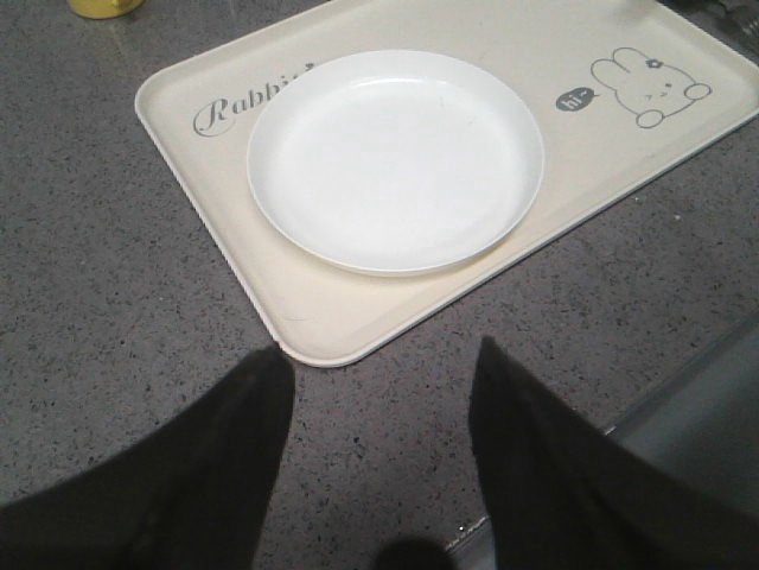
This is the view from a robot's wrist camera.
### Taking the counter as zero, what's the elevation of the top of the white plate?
1.7 centimetres

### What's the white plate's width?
18.1 centimetres

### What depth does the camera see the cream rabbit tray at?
40.1 centimetres

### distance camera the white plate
37.6 centimetres

